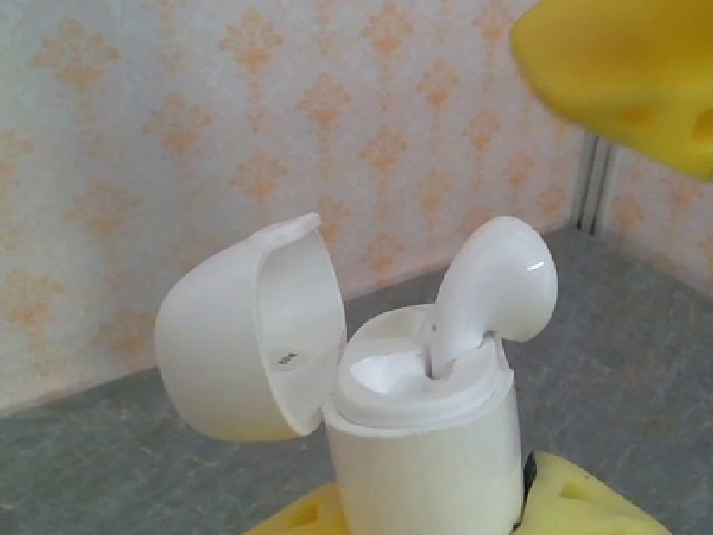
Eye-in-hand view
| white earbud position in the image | (x=501, y=280) |
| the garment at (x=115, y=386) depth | not in frame |
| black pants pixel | black pants not found |
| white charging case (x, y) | (x=416, y=472) |
